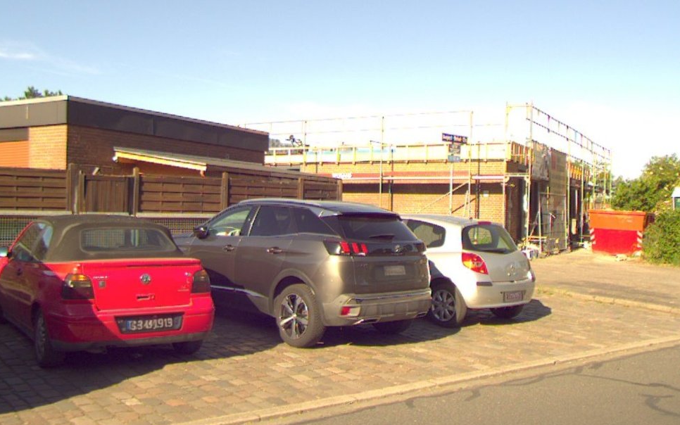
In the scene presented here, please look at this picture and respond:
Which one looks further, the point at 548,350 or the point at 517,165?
the point at 517,165

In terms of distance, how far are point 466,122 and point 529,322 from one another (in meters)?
13.3

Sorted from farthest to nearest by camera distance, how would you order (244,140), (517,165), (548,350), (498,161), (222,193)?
1. (517,165)
2. (498,161)
3. (244,140)
4. (222,193)
5. (548,350)

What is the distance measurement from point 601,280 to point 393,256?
26.3 feet

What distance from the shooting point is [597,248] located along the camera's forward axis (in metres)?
24.6

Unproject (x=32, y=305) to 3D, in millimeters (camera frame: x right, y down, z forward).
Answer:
(-3019, 877, 6599)

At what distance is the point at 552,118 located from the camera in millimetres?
24929

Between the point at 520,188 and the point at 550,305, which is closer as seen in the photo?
the point at 550,305

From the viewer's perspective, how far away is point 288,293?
7.87 m

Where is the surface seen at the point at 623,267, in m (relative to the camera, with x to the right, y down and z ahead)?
(6.98, 1.30, 17.67)

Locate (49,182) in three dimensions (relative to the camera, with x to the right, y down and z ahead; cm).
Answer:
(-502, -50, 1166)

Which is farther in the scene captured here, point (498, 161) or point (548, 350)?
point (498, 161)

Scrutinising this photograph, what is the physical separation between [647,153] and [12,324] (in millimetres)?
43268

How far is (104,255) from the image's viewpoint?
6.17 m

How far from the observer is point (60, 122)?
14388 mm

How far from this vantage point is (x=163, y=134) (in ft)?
56.3

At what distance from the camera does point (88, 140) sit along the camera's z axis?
49.4 ft

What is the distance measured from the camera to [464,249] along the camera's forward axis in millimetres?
9593

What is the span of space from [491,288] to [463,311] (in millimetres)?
1028

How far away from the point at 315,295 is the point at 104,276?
2394mm

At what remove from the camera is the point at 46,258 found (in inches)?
245

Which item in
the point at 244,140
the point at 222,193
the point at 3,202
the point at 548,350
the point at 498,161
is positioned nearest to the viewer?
the point at 548,350

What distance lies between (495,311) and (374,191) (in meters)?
14.5
